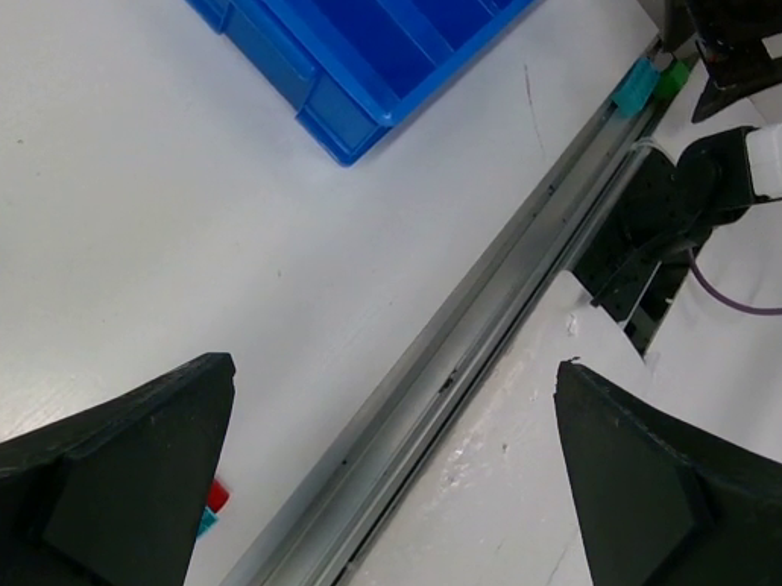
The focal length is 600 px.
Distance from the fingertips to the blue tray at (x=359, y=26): 394 millimeters.
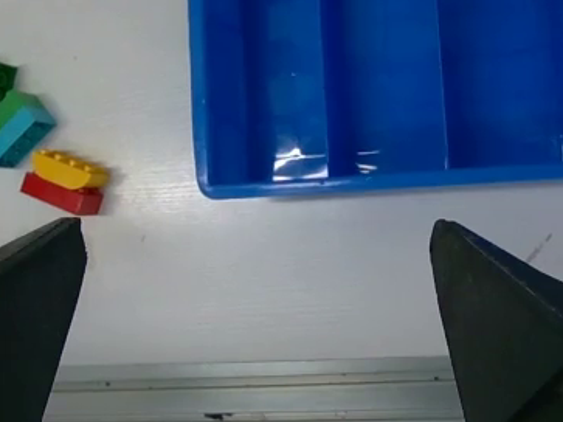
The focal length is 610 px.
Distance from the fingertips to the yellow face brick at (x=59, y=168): 418 millimeters.
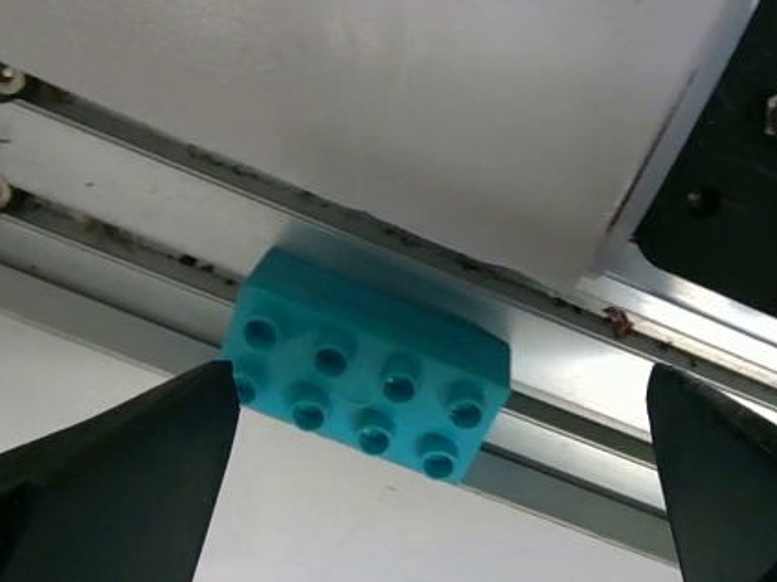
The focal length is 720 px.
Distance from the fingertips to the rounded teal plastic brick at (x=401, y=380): 14 millimeters.
